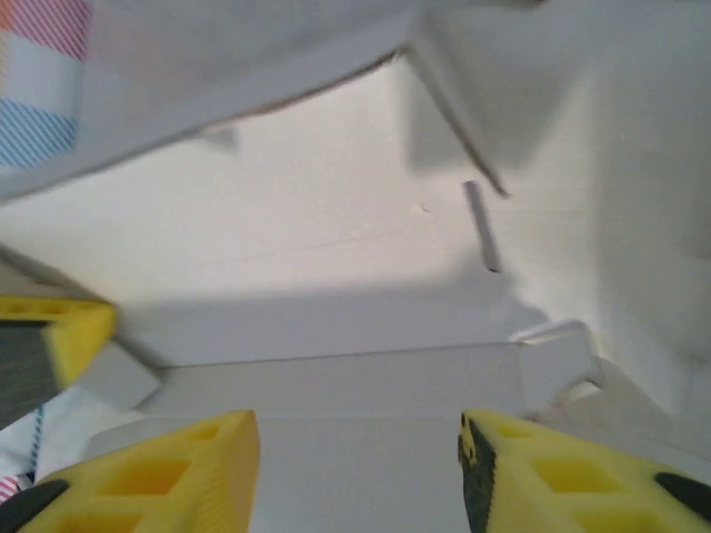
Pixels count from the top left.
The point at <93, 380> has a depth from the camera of 22.2 cm.
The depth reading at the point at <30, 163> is 60.4 cm.
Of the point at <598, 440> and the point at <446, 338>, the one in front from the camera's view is the point at <598, 440>.
